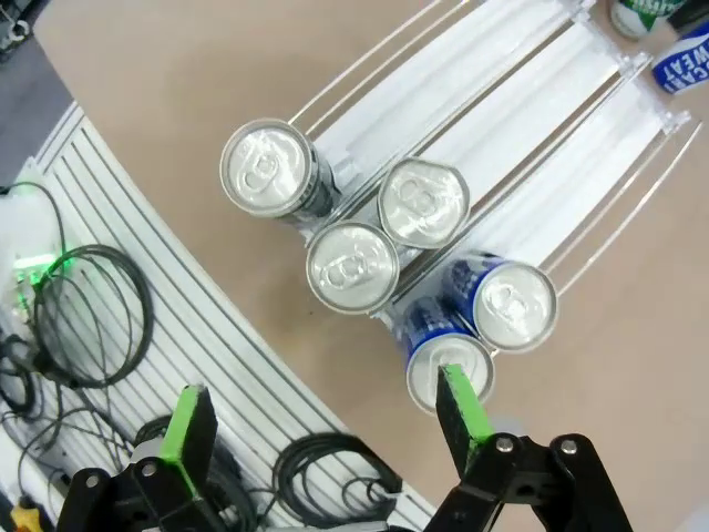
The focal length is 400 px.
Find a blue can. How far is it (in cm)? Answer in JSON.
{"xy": [505, 298], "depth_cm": 21.3}
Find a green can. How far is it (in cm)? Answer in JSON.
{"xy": [634, 17], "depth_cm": 27.7}
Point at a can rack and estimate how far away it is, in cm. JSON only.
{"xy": [523, 71], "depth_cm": 32.4}
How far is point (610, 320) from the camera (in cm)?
34.7
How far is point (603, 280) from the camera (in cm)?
34.4
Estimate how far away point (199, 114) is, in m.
0.357
